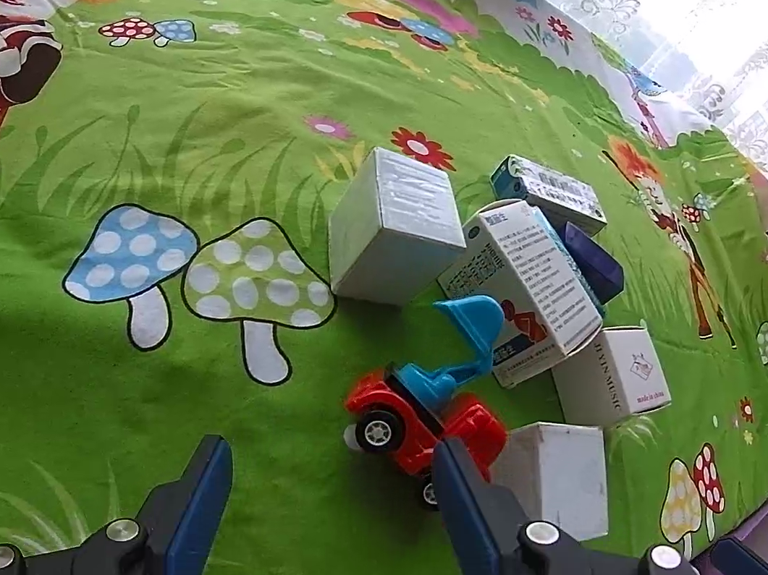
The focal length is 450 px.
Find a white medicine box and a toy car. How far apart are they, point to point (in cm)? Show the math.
White medicine box: at (394, 227), depth ≈ 14.0 cm
Toy car: at (407, 407), depth ≈ 13.4 cm
Offset in the image plane ≈ 5.7 cm
Depth offset = 14.0 - 13.4 = 0.6 cm
Distance = √(offset in the image plane² + depth offset²) = √(5.7² + 0.6²) = 5.7 cm
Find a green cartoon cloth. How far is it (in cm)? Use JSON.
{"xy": [81, 123], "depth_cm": 17.2}
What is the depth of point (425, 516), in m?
0.15
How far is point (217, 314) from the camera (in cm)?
15.3
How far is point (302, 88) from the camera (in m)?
0.23
